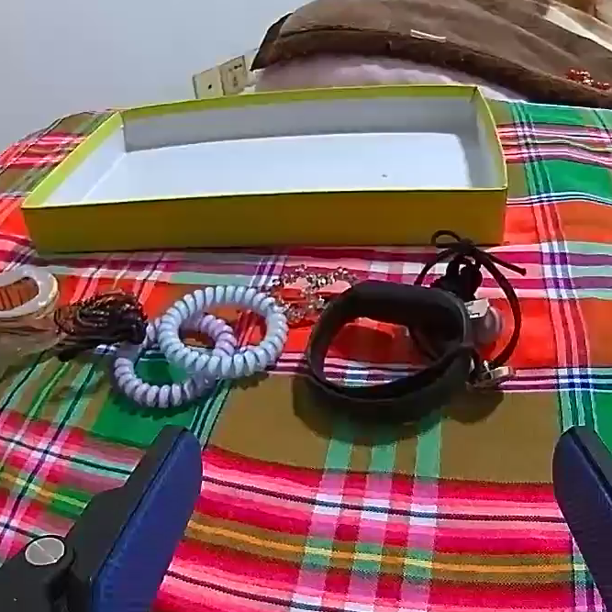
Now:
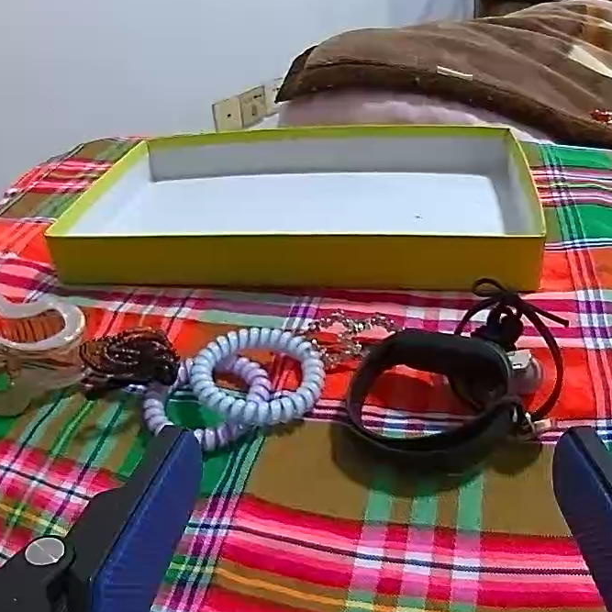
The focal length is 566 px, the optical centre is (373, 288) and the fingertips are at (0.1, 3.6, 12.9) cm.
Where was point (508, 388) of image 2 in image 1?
[464, 336]
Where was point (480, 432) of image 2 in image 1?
[437, 379]
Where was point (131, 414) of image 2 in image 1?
[103, 374]
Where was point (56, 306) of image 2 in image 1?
[31, 275]
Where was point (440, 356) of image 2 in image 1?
[401, 308]
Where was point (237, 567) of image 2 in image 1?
[200, 517]
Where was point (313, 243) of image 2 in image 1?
[280, 202]
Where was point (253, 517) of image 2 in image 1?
[216, 467]
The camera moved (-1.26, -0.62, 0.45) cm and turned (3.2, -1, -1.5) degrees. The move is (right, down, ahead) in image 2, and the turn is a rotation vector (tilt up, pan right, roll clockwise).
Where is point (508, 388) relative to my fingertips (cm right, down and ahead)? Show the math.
Match in image 1: (464, 336)
Lens distortion: too large to triangulate
Depth ≈ 19.4 cm
Right of the camera ≈ 4.8 cm
Down from the camera ≈ 3.5 cm
Offset = (right, down, depth) - fingertips = (4.8, 3.5, 19.4) - (0.1, 3.6, 12.9) = (4.7, -0.1, 6.5) cm
If I closed now, would that point be between the fingertips? no
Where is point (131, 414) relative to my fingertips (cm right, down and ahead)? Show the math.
Match in image 1: (103, 374)
Lens distortion: too large to triangulate
Depth ≈ 22.2 cm
Right of the camera ≈ -10.3 cm
Down from the camera ≈ 5.4 cm
Offset = (right, down, depth) - fingertips = (-10.3, 5.4, 22.2) - (0.1, 3.6, 12.9) = (-10.4, 1.8, 9.3) cm
If I closed now, would that point be between the fingertips? no
